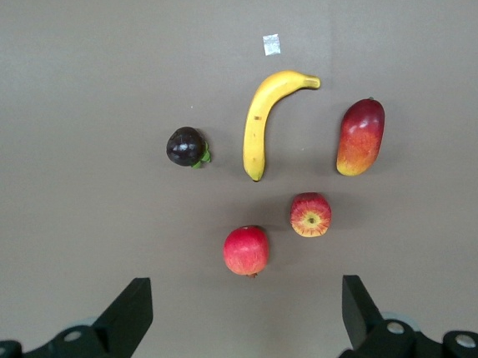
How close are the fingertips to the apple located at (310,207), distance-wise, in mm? Around 341 mm to the apple located at (310,207).
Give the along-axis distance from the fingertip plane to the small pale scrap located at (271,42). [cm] 35.8 cm from the fingertips.
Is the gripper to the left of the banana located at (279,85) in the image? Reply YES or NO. YES
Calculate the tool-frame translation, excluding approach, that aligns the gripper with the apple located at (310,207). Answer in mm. Shift 73 mm right and 38 mm down.
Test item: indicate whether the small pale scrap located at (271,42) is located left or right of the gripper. Looks like right.
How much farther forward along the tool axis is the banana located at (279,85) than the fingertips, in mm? 336 mm from the fingertips.
